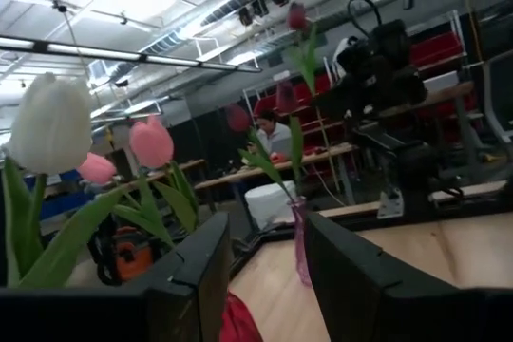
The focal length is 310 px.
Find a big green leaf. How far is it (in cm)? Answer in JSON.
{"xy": [49, 272], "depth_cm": 14.0}
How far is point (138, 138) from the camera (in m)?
0.272
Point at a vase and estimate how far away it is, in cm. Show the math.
Pixel: (298, 205)
Opposite edges: (297, 199), (302, 282)
Apparent span = √((302 − 297)² + (282 − 199)²) = 83 px
Real span ≈ 14.7 cm
Depth = focal length × real span / apparent span = 310 × 14.7 / 83 = 54.9 cm
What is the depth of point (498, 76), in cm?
244.5
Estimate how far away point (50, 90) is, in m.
0.136
